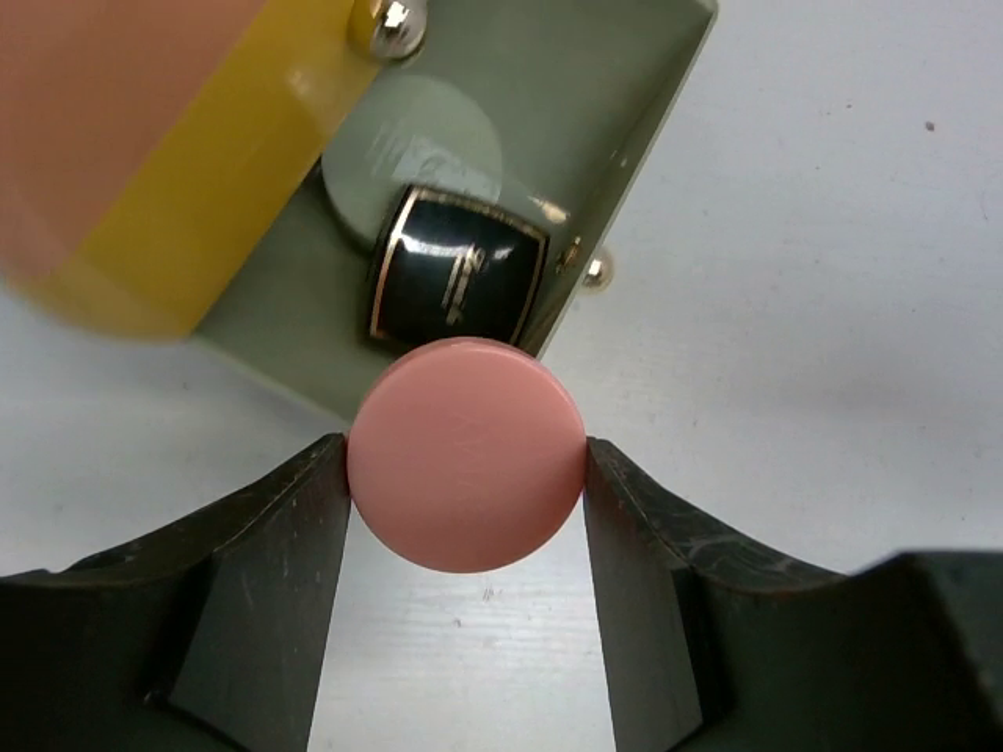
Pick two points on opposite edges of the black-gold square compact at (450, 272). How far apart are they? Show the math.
True size: about 6.5 cm
Edge pixels: (376, 257), (537, 291)
Size in the image = sqrt((537 - 376)^2 + (291 - 257)^2) = 165 px
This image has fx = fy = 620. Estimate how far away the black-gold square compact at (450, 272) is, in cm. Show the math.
Distance = focal length * true size / size in the image = 620 * 6.5 / 165 = 24.4 cm
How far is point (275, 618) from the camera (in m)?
0.096
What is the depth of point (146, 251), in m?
0.149
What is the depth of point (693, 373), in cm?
32.9
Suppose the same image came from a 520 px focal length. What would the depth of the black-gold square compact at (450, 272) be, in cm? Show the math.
Distance = focal length * true size / size in the image = 520 * 6.5 / 165 = 20.5 cm
